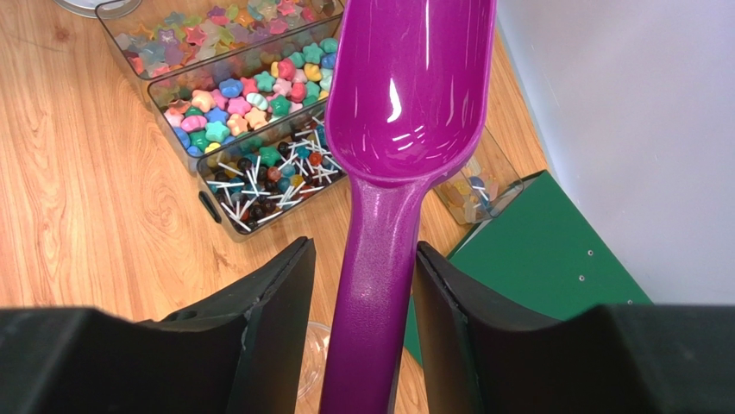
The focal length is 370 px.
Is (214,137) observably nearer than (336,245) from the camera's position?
Yes

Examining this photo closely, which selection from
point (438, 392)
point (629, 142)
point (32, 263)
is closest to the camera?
point (438, 392)

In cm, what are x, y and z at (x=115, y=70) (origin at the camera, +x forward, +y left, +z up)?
(36.7, 24.7, 13.4)

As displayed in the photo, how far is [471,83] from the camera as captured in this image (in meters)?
0.138

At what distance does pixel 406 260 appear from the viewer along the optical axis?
0.393ft

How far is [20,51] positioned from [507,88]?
0.602 metres

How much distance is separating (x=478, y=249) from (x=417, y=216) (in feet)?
1.134

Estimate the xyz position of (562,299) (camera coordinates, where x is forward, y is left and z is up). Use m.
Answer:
(0.444, -0.240, -0.114)

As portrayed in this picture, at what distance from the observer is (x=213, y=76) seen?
372 millimetres

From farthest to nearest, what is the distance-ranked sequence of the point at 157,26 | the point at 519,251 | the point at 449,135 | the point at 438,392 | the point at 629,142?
the point at 629,142, the point at 519,251, the point at 157,26, the point at 449,135, the point at 438,392

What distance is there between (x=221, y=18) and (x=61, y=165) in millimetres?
219

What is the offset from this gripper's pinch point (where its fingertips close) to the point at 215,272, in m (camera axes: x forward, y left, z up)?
(0.212, 0.143, -0.049)

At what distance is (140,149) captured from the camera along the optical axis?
359 millimetres

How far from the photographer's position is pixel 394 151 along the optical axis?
0.140m

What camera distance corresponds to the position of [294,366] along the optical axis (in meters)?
0.116

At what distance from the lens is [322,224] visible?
416 millimetres

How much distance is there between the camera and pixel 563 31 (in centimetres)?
55.9

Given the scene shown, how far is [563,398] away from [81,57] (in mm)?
463

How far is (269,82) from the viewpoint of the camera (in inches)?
16.18

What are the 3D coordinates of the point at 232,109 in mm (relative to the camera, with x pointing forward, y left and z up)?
(389, 137, 99)

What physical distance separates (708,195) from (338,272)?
18.07 inches

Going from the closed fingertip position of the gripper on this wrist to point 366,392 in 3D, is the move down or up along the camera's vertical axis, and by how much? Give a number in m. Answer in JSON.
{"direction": "down", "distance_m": 0.038}

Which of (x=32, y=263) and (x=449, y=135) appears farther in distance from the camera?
(x=32, y=263)

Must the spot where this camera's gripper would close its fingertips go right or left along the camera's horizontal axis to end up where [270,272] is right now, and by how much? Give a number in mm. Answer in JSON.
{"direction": "left", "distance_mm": 26}

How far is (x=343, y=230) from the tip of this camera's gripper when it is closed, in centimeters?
27.6

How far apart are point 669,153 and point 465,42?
0.491 metres
